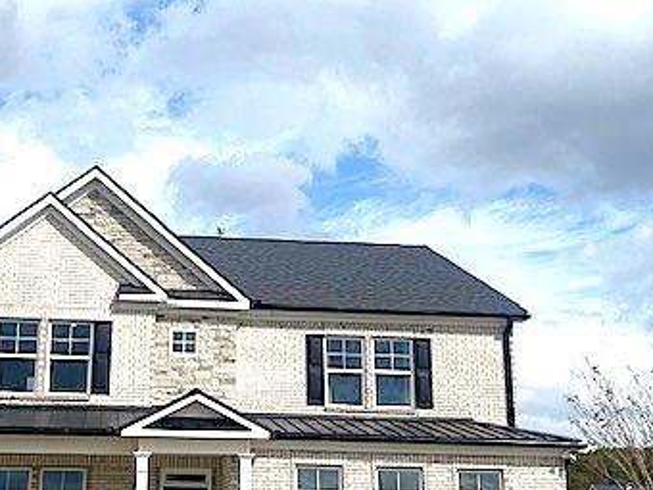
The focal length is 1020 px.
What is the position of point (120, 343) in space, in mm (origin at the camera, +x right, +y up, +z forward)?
(-4605, -2186, 22372)

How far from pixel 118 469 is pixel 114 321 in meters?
3.36

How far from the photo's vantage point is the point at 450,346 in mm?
24929

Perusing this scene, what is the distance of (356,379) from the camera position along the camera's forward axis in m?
24.1

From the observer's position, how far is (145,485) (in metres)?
19.6

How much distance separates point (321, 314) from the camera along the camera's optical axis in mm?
24151

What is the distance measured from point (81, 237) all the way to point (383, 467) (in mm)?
8424

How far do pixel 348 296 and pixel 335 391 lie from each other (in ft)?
7.87

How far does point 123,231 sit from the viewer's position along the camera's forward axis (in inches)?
942

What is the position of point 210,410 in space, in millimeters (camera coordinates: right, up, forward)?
(-2355, -3359, 20440)

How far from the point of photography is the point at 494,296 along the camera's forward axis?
85.7 ft

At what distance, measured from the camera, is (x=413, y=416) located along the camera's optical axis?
2402cm

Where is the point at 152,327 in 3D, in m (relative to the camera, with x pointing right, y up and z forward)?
(-3.92, -1.87, 22.71)

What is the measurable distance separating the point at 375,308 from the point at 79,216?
24.0ft

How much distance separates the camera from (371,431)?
21942 mm

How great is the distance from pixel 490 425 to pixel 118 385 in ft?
28.6

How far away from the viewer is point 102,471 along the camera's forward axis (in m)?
20.9

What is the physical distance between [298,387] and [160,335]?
3.45 meters
